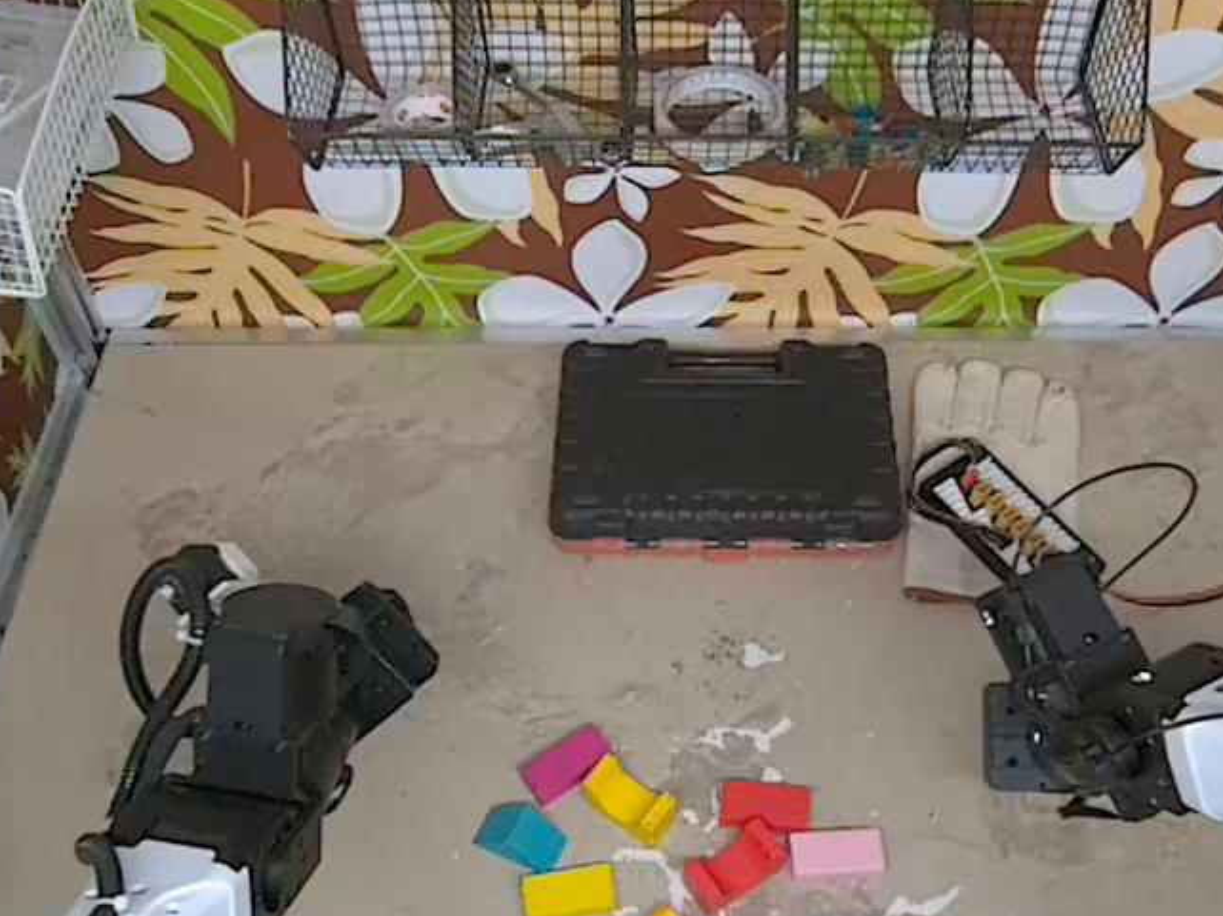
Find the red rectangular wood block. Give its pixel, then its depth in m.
(741, 800), 0.954 m
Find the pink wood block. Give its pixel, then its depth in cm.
(814, 854), 92.1 cm
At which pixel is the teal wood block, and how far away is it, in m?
(515, 831), 0.913 m
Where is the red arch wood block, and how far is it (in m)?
(711, 884), 0.894 m
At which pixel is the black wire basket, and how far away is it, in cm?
(534, 14), 101.1 cm
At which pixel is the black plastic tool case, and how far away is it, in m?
(795, 446), 1.103 m
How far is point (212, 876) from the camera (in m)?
0.59
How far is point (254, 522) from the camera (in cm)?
111.0
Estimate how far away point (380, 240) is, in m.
1.19
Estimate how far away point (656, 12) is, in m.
0.98
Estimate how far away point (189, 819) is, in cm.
63.3
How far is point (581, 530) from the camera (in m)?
1.06
